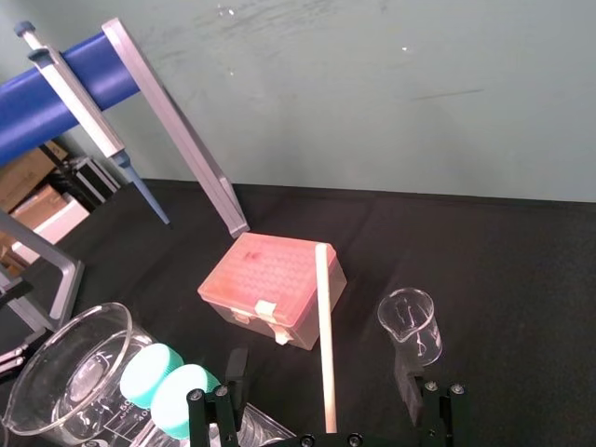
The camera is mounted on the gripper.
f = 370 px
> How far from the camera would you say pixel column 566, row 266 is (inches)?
11.3 in.
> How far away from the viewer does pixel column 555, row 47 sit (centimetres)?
I'd say 48.2 cm.
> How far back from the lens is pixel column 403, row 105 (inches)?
Close to 26.0 in.
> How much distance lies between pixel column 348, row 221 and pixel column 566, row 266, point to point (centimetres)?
Around 21.4 cm, point to point.
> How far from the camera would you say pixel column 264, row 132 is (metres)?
0.908 m from the camera.
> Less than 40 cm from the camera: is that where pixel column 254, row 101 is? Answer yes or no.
No.
